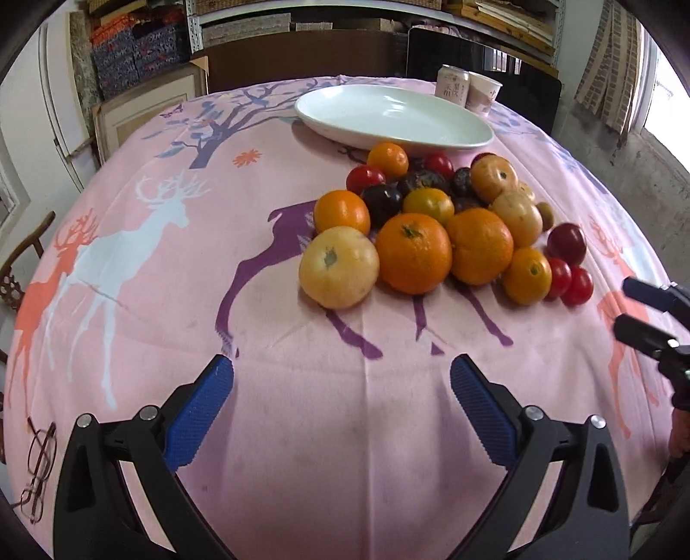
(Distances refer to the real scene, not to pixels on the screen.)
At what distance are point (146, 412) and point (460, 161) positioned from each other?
1.091 ft

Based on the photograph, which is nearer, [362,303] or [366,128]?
[362,303]

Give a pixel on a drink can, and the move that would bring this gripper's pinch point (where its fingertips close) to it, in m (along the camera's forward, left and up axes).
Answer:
(452, 84), offset (0.227, -0.207, 0.406)

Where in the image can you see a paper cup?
[485,93]

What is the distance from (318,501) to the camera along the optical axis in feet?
0.29

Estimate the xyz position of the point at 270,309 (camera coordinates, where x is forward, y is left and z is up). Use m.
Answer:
(0.147, 0.040, -0.015)

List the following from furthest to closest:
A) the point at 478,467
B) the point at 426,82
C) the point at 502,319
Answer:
the point at 426,82 > the point at 502,319 > the point at 478,467

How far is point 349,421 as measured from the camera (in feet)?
0.37

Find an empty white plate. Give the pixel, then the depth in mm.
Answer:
[393, 116], 322 mm

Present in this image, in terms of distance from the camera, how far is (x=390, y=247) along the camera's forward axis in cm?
13.7

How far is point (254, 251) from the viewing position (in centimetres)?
17.2

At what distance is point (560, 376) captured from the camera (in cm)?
11.8

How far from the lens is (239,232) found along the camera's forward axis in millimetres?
183

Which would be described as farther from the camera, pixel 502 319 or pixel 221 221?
pixel 221 221

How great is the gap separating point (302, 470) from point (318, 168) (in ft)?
0.78

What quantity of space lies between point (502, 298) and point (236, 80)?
48.80 inches

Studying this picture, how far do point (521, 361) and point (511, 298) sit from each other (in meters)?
0.04

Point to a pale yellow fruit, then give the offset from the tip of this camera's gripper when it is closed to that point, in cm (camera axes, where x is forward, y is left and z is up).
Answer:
(339, 267), offset (0.0, 0.1, 4.3)

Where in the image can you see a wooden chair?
(22,259)

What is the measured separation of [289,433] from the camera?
0.353ft

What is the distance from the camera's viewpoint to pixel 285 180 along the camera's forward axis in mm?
222

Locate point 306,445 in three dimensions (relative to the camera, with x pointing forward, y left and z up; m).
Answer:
(0.104, 0.016, -0.074)
